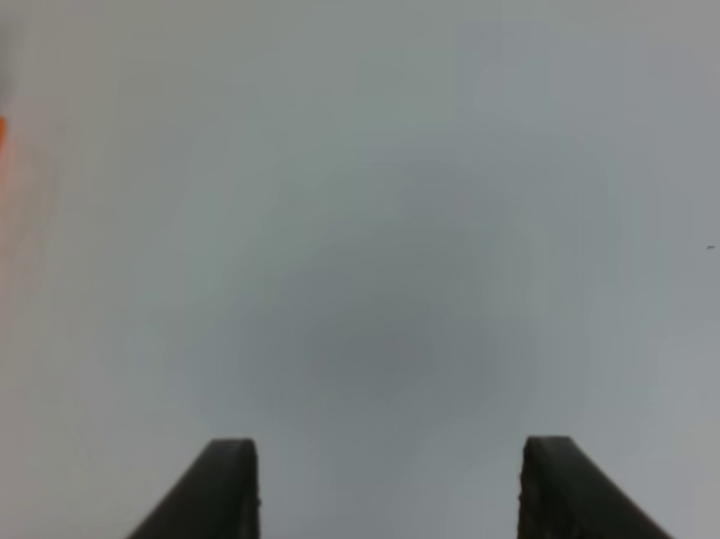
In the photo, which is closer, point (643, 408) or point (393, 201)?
point (643, 408)

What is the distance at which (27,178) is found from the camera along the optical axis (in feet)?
1.79

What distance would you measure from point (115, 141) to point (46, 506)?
23.8 centimetres

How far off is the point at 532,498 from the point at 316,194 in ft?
1.37

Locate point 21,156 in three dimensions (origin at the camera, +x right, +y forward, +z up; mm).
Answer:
(-204, 560, 69)

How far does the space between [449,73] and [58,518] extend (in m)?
0.34

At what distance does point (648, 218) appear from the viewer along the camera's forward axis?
490mm

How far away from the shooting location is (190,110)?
0.57 meters

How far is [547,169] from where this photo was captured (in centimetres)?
51.9

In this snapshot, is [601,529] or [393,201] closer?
[601,529]

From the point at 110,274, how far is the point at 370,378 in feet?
0.51

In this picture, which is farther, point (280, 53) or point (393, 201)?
point (280, 53)

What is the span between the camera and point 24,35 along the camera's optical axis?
637mm

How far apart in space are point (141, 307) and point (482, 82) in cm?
25.1

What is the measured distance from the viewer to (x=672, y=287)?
46.0 centimetres

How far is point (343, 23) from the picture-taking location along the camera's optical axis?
62.0cm

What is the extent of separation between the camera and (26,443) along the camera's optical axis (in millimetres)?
433

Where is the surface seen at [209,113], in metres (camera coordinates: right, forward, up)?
(-0.094, 0.572, 0.097)

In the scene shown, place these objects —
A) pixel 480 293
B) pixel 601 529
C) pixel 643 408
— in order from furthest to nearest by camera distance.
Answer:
pixel 480 293
pixel 643 408
pixel 601 529

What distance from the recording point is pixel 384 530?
392 mm

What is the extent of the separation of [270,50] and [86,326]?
9.20 inches

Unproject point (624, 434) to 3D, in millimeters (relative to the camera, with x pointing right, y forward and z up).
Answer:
(118, 412, -73)

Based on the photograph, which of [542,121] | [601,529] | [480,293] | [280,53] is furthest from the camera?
[280,53]
